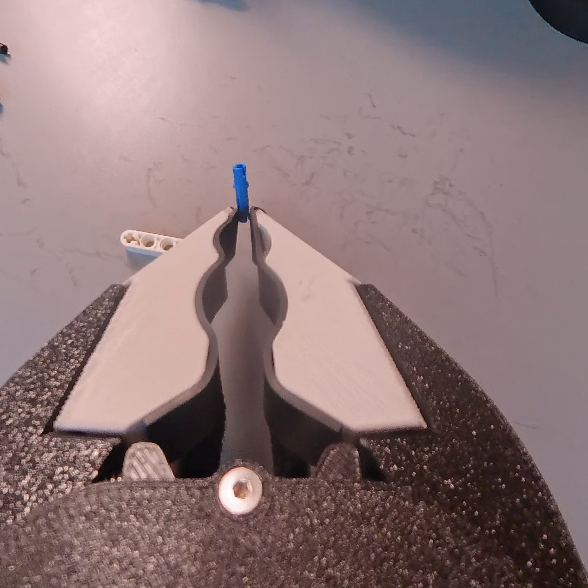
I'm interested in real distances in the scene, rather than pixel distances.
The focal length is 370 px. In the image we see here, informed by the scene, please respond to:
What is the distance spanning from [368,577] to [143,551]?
0.027m

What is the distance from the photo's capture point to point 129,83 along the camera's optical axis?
0.171m

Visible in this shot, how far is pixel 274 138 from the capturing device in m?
0.181

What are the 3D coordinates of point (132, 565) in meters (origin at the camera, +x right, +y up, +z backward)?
(-0.020, -0.032, -0.047)

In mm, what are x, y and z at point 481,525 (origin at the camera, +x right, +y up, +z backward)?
(25, -31, -60)

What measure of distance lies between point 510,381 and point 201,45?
8.74 inches

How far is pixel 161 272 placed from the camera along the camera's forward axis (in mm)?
97

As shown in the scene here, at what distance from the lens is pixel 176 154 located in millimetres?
169

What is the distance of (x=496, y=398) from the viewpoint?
176mm

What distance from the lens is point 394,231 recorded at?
184mm

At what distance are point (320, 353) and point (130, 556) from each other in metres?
0.047

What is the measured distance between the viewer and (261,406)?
155 mm

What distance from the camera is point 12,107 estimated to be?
0.512 ft

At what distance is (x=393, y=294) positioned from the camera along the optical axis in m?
0.177

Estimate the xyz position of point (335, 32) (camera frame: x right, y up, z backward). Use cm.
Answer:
(2.3, 15.2, -20.3)
